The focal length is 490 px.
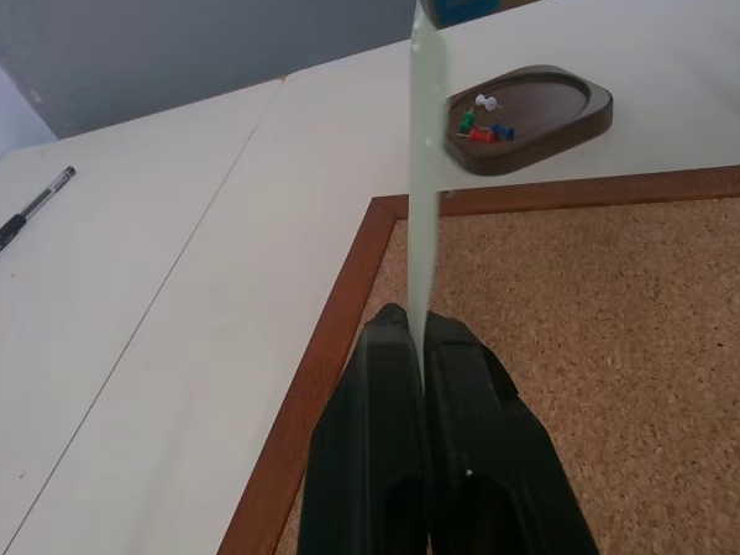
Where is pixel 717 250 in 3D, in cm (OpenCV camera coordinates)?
(12.1, -0.9, 16.7)

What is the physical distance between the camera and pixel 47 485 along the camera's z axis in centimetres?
19.7

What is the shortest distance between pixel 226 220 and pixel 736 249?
266 millimetres

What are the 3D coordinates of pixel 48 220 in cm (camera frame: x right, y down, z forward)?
(-28.1, -5.0, 41.9)

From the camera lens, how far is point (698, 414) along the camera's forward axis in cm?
13.0

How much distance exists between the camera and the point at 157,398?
213 mm

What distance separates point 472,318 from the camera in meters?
0.179

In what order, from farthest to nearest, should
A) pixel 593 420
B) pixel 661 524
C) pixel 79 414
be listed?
pixel 79 414 → pixel 593 420 → pixel 661 524

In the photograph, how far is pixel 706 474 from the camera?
119 millimetres

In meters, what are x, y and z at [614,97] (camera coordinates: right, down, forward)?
(0.139, -0.103, 0.276)

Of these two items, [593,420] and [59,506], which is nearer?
[593,420]

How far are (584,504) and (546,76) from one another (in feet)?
0.856

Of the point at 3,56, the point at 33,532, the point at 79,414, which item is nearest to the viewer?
the point at 33,532

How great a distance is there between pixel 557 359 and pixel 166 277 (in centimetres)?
22.5

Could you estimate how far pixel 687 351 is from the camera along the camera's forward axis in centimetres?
14.4

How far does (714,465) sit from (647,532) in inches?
0.99

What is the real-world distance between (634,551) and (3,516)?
22.8 cm

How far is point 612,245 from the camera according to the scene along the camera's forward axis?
0.185 meters

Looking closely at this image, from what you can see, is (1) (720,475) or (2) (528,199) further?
(2) (528,199)

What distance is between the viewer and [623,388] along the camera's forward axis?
14.2 cm

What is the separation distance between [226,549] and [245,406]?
61 mm

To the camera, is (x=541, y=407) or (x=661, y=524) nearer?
(x=661, y=524)

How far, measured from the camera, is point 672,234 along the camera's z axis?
0.179 meters
